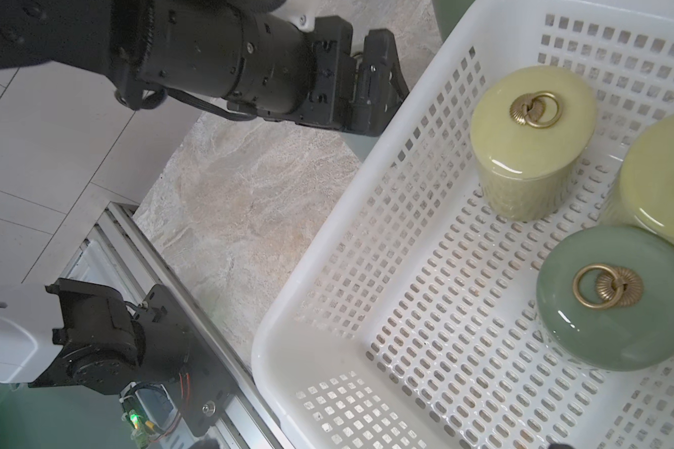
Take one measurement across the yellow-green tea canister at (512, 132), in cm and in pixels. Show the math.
True span ≈ 7.7 cm
Endpoints: (473, 113), (574, 163)
Apparent span = √((574 - 473)² + (163 - 113)²) = 113 px
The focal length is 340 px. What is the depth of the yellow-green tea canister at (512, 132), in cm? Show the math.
Distance = focal length × true span / apparent span = 340 × 7.7 / 113 = 23.2 cm
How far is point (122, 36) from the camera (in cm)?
17.5
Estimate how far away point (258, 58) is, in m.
0.217
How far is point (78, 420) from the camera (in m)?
0.481
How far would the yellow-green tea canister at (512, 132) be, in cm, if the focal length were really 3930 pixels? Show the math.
Distance = focal length × true span / apparent span = 3930 × 7.7 / 113 = 267.8 cm
